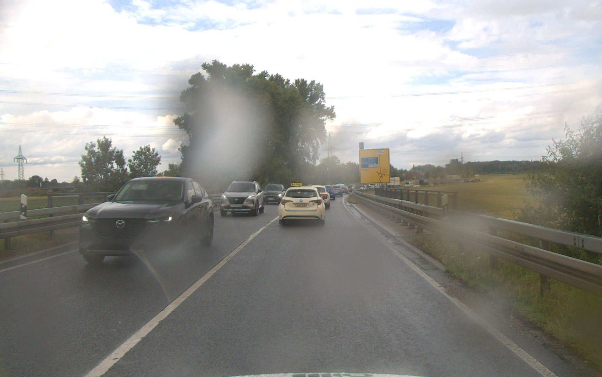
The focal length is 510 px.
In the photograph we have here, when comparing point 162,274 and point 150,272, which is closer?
point 162,274

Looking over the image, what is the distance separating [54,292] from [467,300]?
234 inches

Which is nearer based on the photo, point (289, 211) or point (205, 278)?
point (205, 278)

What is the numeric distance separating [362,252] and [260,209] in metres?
15.4

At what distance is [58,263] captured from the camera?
10055 millimetres

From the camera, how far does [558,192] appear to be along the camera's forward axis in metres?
8.58

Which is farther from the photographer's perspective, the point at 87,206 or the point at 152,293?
the point at 87,206

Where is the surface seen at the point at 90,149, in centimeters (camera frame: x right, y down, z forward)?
(-2677, -426, 6292)

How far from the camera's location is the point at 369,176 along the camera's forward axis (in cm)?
6902

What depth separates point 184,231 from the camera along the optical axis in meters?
10.3

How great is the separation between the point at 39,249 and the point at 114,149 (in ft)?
181

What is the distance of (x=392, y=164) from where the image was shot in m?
68.5

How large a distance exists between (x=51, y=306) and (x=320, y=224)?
43.1 ft

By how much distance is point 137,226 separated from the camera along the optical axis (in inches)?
401

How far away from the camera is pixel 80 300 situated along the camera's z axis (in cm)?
685

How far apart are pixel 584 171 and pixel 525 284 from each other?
2685 mm

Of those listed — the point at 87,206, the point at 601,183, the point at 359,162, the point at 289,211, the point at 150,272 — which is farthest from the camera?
the point at 359,162

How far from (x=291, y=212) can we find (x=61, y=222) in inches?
310

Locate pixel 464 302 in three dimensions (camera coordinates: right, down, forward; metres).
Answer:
(2.13, 1.49, 6.81)

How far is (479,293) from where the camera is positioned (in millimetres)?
7230

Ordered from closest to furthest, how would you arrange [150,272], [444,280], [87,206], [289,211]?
[444,280], [150,272], [87,206], [289,211]

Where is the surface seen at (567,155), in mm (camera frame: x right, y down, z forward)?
(4692, -513, 9082)

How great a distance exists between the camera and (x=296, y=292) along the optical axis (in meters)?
7.36
